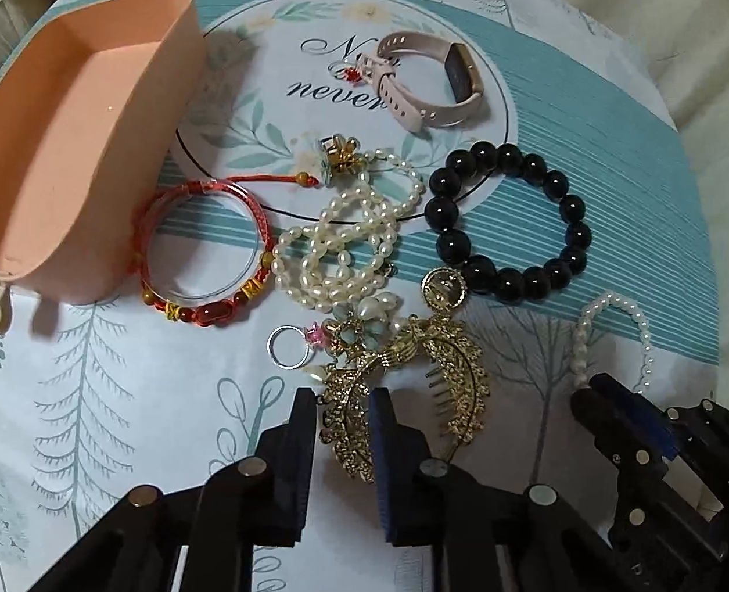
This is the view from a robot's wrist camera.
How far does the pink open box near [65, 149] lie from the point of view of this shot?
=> 13.6 cm
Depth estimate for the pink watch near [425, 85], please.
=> 17.6 cm
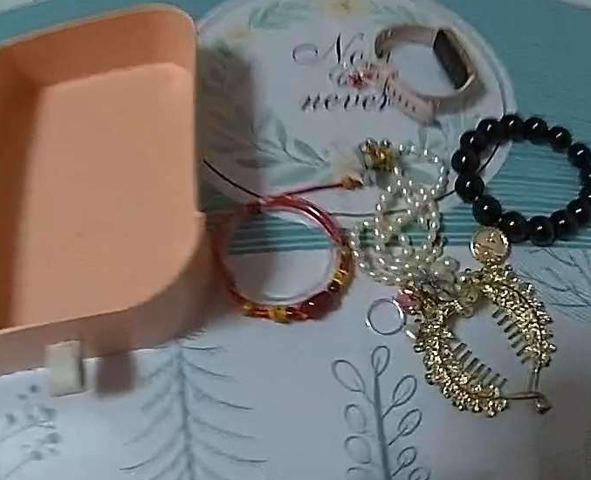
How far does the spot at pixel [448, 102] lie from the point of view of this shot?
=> 29.0 cm
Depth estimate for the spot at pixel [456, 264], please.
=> 25.3 cm
